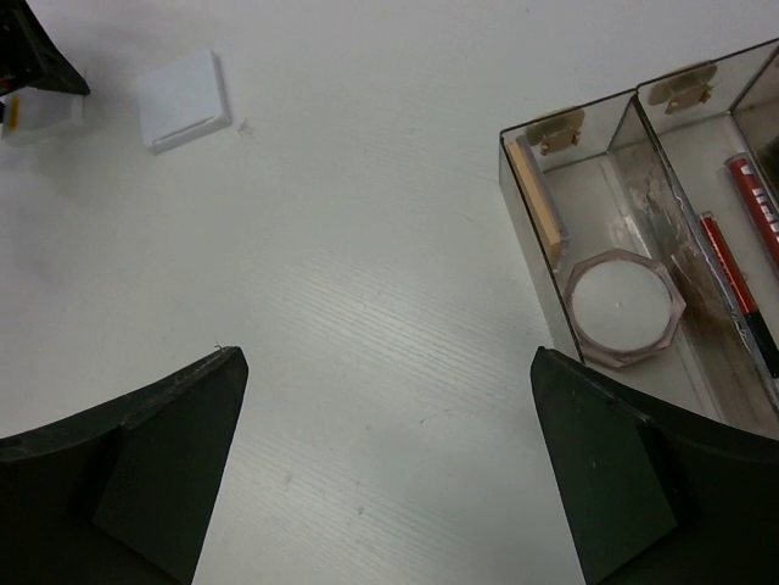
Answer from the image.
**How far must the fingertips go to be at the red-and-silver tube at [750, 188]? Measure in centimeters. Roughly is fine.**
About 28 centimetres.

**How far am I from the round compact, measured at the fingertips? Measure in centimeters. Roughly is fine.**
About 19 centimetres.

